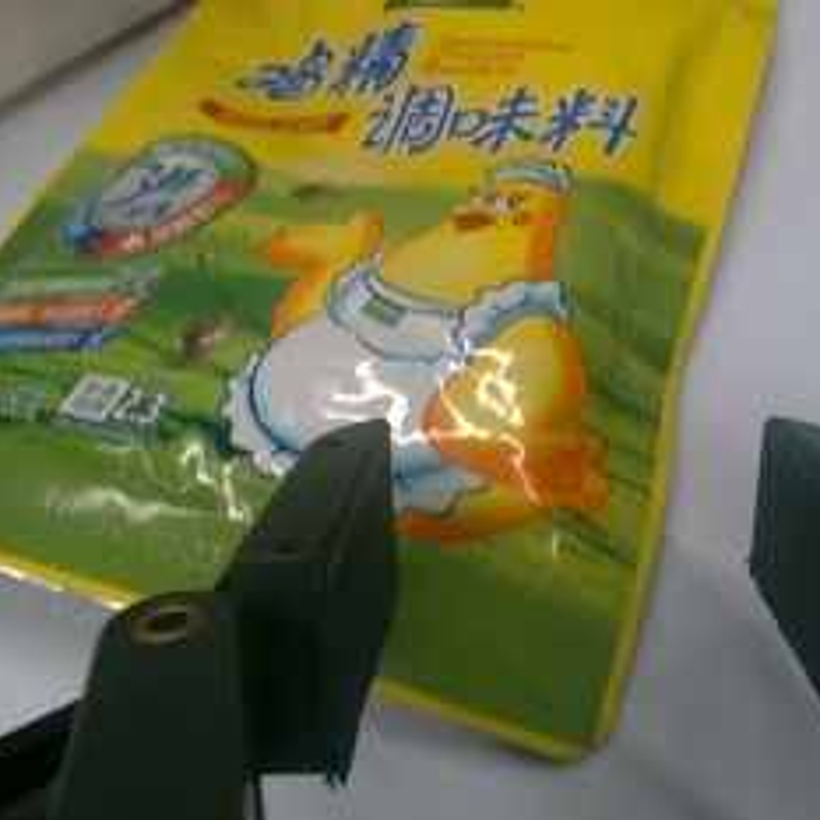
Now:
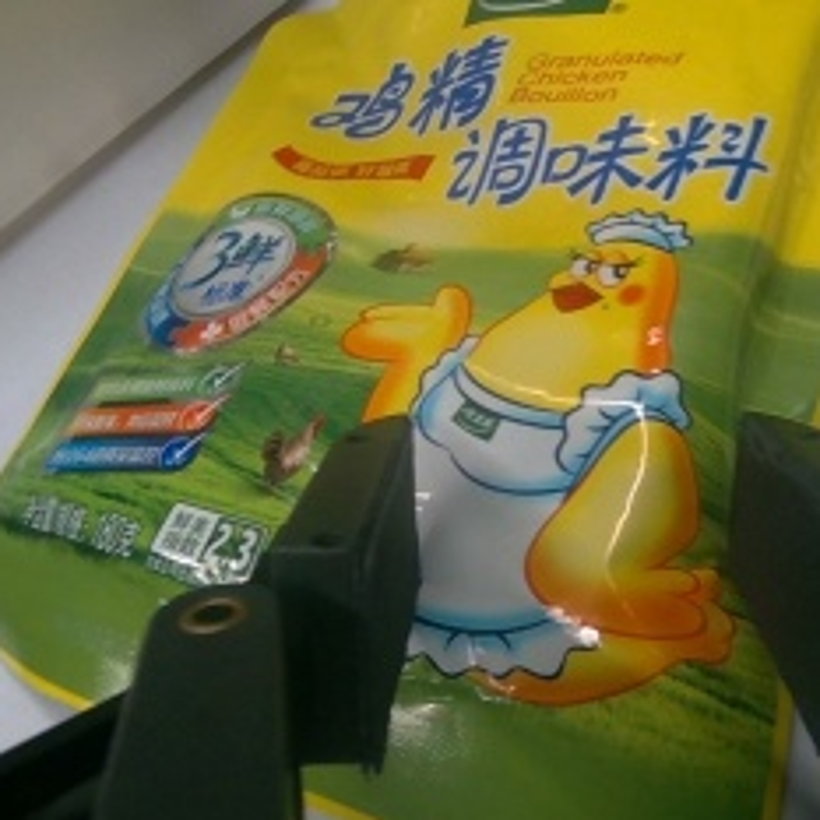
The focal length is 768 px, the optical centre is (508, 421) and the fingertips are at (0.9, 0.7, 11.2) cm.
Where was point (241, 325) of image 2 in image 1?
[163, 236]
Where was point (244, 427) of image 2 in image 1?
[163, 316]
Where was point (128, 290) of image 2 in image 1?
[42, 214]
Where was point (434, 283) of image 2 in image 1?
[348, 208]
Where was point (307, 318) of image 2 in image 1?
[229, 232]
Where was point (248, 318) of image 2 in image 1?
[170, 231]
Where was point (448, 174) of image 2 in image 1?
[363, 128]
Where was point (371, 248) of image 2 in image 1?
[290, 181]
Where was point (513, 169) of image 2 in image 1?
[423, 126]
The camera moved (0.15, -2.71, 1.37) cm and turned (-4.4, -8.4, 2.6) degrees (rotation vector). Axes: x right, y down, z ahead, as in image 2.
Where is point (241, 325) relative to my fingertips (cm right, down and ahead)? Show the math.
Same point in image 1: (163, 236)
Lens distortion: small
Corrected for the turn = (163, 236) rotated by (4.4, 8.4, -2.6) degrees = (276, 197)
Parallax in y = 197 - 325 = -128 px
Pixels from centre = 197 - 421 = -224 px
Depth = (focal length × move down - pixels from centre × move ahead) / parallax = (768 × (-2.71) - (-224) × 1.37) / (-128) = (-2081.28 - (-306.88)) / (-128) = -1774.4 / (-128) = 13.9 cm
Right of the camera = (x - centre x) × depth / focal length = (241 - 508) × 13.9 / 768 = -4.8 cm
Down from the camera = (y - centre y) × depth / focal length = (325 - 421) × 13.9 / 768 = -1.7 cm
Offset = (right, down, depth) - fingertips = (-4.8, -1.7, 13.9) - (0.9, 0.7, 11.2) = (-5.7, -2.4, 2.7) cm
Between the fingers? no
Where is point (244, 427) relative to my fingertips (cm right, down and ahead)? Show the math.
Same point in image 1: (163, 316)
Lens distortion: small
Corrected for the turn = (163, 316) rotated by (4.4, 8.4, -2.6) degrees = (282, 275)
Parallax in y = 275 - 427 = -152 px
Pixels from centre = 275 - 421 = -146 px
Depth = (focal length × move down - pixels from centre × move ahead) / parallax = (768 × (-2.71) - (-146) × 1.37) / (-152) = (-2081.28 - (-200.02)) / (-152) = -1881.26 / (-152) = 12.4 cm
Right of the camera = (x - centre x) × depth / focal length = (244 - 508) × 12.4 / 768 = -4.3 cm
Down from the camera = (y - centre y) × depth / focal length = (427 - 421) × 12.4 / 768 = 0.1 cm
Offset = (right, down, depth) - fingertips = (-4.3, 0.1, 12.4) - (0.9, 0.7, 11.2) = (-5.2, -0.6, 1.2) cm
Between the fingers? no
